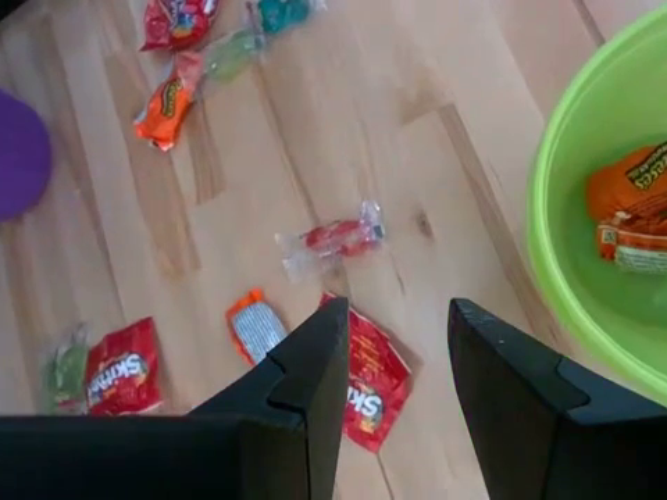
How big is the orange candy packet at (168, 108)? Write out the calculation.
Physical size ≈ 7.7 cm
Opposite edges: (150, 140), (200, 56)
Apparent size = √((200 - 150)² + (140 - 56)²) = 98 px
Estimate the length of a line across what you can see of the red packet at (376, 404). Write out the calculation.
Physical size ≈ 7.9 cm
Opposite edges: (374, 452), (380, 330)
Apparent size = √((380 - 374)² + (452 - 330)²) = 122 px
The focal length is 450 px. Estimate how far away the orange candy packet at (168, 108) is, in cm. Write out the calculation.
Distance from the camera = focal length × physical size / apparent size = 450 × 7.7 / 98 = 35.4 cm
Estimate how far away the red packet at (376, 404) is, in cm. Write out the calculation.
Distance from the camera = focal length × physical size / apparent size = 450 × 7.9 / 122 = 29.1 cm
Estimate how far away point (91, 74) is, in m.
0.406
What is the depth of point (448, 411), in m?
0.280
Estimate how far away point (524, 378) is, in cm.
6.7
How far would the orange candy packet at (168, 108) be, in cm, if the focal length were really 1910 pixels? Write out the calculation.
Distance from the camera = focal length × physical size / apparent size = 1910 × 7.7 / 98 = 150.1 cm
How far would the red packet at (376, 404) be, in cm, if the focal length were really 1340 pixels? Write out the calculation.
Distance from the camera = focal length × physical size / apparent size = 1340 × 7.9 / 122 = 86.8 cm
